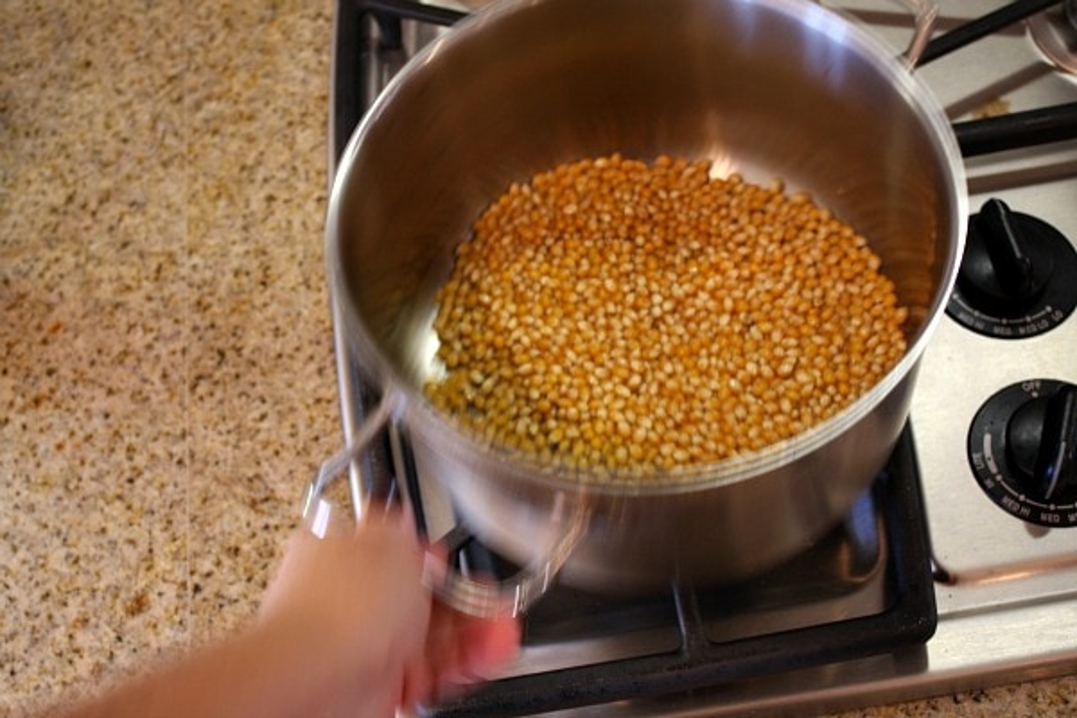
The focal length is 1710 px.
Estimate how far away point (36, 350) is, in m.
0.819
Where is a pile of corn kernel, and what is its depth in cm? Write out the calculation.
Location: (659, 316)
Opposite edges: (437, 327), (903, 309)
Apparent size = sqrt((903 - 437)^2 + (327 - 309)^2) = 466 px
Physical size ≈ 22.0 cm
Distance = focal length * physical size / apparent size = 1710 * 22.0 / 466 = 80.7 cm
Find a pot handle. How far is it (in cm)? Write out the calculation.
Location: (437, 564)
Opposite edges: (322, 467), (548, 586)
Apparent size = sqrt((548 - 322)^2 + (586 - 467)^2) = 255 px
Physical size ≈ 10.0 cm
Distance = focal length * physical size / apparent size = 1710 * 10.0 / 255 = 67.1 cm
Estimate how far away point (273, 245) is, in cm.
83.8
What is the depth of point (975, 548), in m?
0.721
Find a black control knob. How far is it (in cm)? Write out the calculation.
Location: (1013, 275)
Opposite edges: (1000, 200), (1016, 336)
Apparent size = sqrt((1016 - 1000)^2 + (336 - 200)^2) = 137 px
Physical size ≈ 6.1 cm
Distance = focal length * physical size / apparent size = 1710 * 6.1 / 137 = 76.1 cm
